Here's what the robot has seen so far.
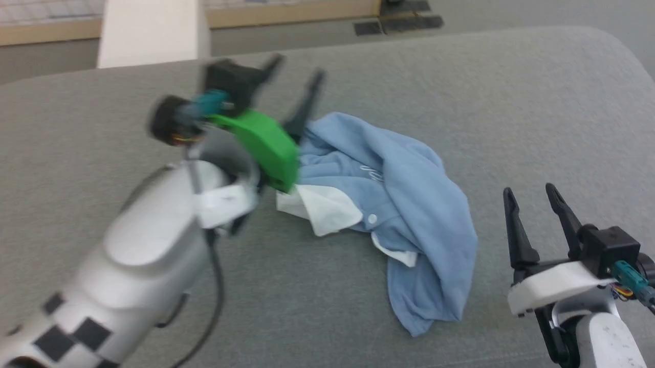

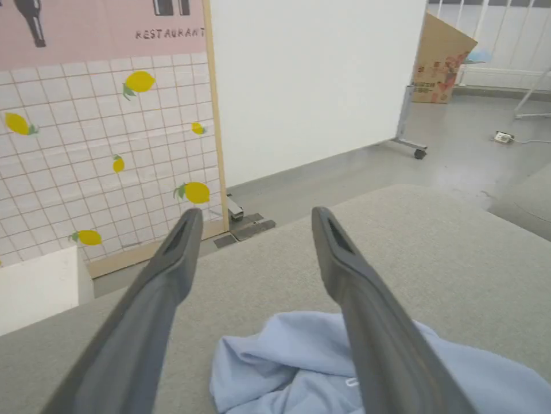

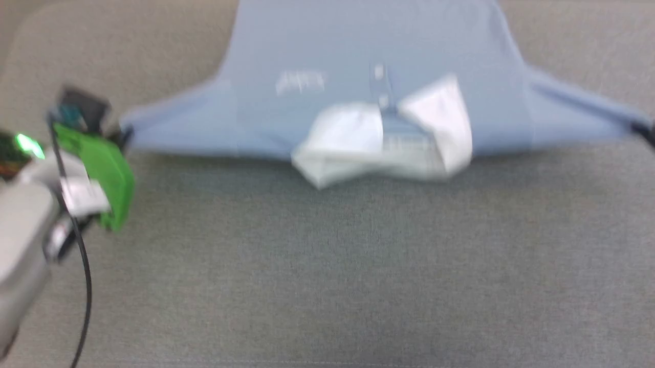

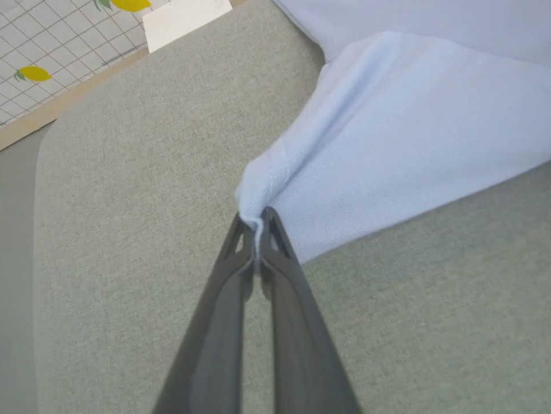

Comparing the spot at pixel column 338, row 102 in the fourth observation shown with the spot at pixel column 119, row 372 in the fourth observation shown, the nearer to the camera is the spot at pixel column 338, row 102 in the fourth observation shown.
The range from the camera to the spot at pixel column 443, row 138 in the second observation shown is 198.6 cm.
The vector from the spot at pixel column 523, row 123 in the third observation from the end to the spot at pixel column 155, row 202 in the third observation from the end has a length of 275.6 cm.
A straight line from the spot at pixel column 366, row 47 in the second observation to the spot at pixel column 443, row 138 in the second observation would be 106.7 cm long.
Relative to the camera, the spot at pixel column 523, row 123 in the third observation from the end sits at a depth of 225.3 cm.
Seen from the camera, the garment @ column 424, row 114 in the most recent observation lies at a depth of 16.3 cm.
